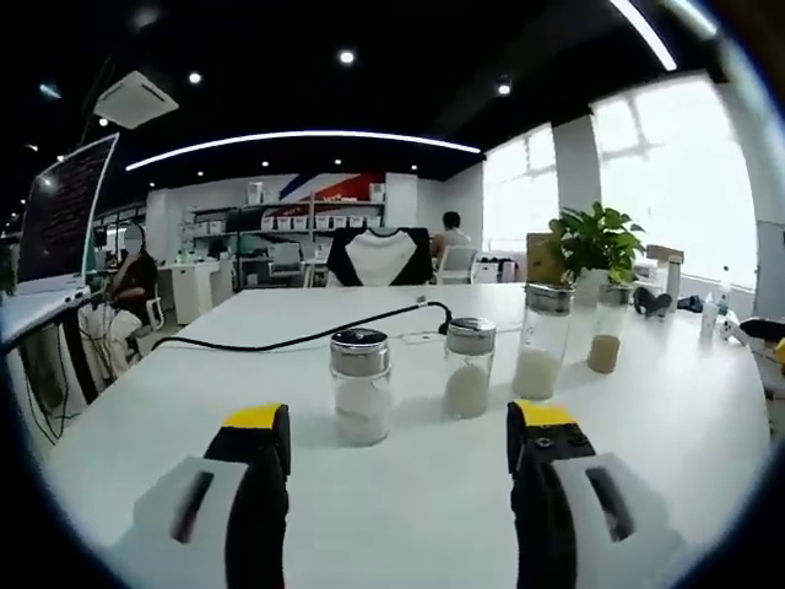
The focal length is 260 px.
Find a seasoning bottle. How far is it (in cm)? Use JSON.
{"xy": [470, 344], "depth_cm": 20.9}
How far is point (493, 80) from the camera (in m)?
2.08
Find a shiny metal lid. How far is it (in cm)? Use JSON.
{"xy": [546, 300], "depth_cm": 22.5}
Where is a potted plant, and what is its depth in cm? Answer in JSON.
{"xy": [597, 244], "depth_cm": 67.0}
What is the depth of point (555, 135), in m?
2.28
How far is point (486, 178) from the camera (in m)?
3.94
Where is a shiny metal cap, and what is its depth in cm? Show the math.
Location: (358, 350)
Edges: (331, 352), (388, 352)
Size in the image = 388 − 331 = 57 px
True size ≈ 3.9 cm
Distance = focal length × true size ÷ size in the image = 260 × 3.9 ÷ 57 = 17.8 cm
